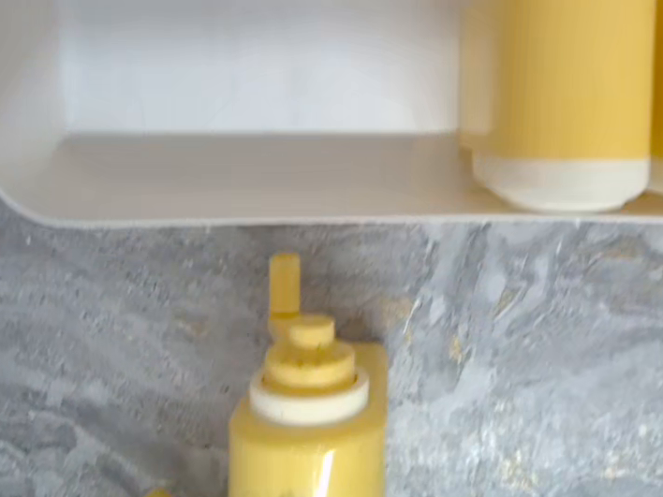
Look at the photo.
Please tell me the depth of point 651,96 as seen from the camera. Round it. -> 6 inches
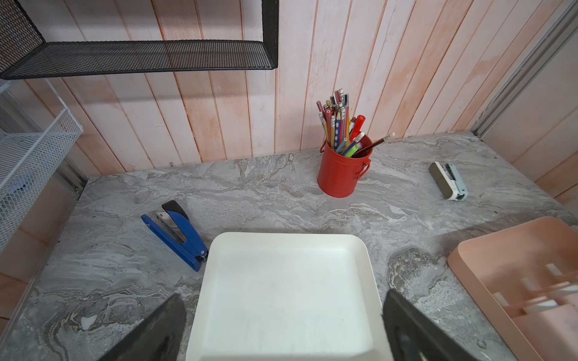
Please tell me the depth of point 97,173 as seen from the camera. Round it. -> 19 inches
